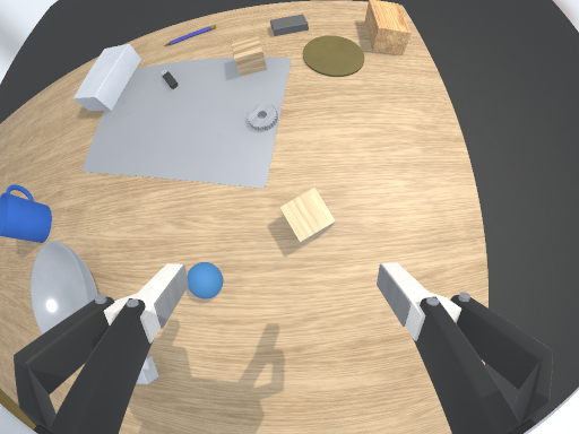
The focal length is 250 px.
the cube at pixel (308,216)-the gear at pixel (265,121) closer to camera: The cube.
depth at the block at pixel (147,372): 23.5 centimetres.
the ball at pixel (205,280) camera range: 23.4 centimetres.
3D dist the coaster at pixel (334,55) to the block at pixel (147,372): 49.5 centimetres.
